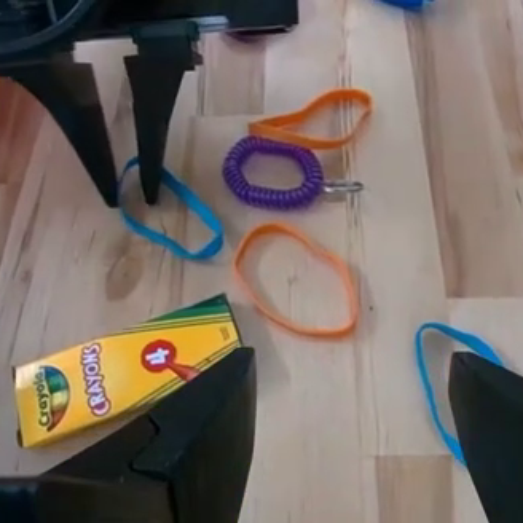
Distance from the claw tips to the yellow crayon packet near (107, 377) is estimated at 14cm.
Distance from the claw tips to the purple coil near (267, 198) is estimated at 17cm.
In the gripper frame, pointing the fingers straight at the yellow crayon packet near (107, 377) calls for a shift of 9cm left and 5cm down.
